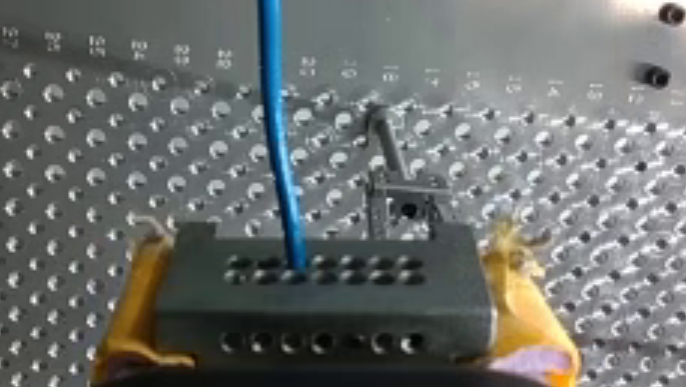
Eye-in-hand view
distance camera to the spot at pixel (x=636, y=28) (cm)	45.2
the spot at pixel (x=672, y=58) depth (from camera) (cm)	45.7
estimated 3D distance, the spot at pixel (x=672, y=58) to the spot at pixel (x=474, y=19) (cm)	10.1
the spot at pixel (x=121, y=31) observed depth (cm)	44.9
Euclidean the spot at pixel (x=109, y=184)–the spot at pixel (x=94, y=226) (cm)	2.5
